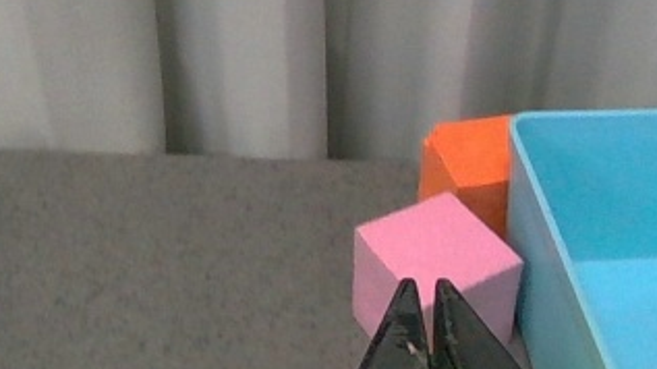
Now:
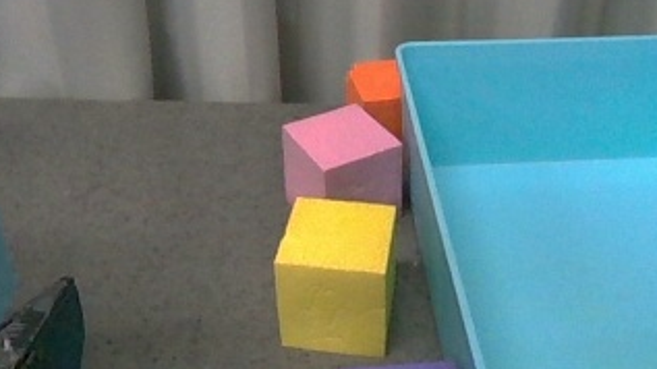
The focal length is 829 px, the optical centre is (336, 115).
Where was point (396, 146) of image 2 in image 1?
[515, 262]
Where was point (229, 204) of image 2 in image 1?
[276, 320]
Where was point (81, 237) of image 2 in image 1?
out of view
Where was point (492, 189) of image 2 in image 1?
[621, 299]
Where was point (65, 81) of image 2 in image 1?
[54, 131]
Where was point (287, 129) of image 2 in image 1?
[360, 231]
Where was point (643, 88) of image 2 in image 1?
out of view
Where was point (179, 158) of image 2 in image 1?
[205, 245]
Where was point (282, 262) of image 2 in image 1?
out of view
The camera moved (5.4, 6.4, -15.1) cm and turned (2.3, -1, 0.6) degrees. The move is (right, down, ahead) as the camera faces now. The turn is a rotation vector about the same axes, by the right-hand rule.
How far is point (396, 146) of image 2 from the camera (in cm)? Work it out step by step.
In image 1: (515, 262)
Lens distortion: small
Corrected for the turn = (515, 262) rotated by (-2.3, 1, -0.6) degrees = (533, 295)
Disparity in y = 295 − 146 = 149 px
Pixels from centre = 295 − 115 = 180 px
Depth = (focal length × move down − pixels from centre × move ahead) / disparity = (829 × 6.4 − 180 × (-15.1)) / 149 = (5305.6 − (-2718)) / 149 = 8023.6 / 149 = 53.8 cm
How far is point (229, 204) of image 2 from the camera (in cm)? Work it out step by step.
In image 1: (276, 320)
Lens distortion: small
Corrected for the turn = (276, 320) rotated by (-2.3, 1, -0.6) degrees = (292, 356)
Disparity in y = 356 − 204 = 152 px
Pixels from centre = 356 − 115 = 241 px
Depth = (focal length × move down − pixels from centre × move ahead) / disparity = (829 × 6.4 − 241 × (-15.1)) / 152 = (5305.6 − (-3639.1)) / 152 = 8944.7 / 152 = 58.8 cm
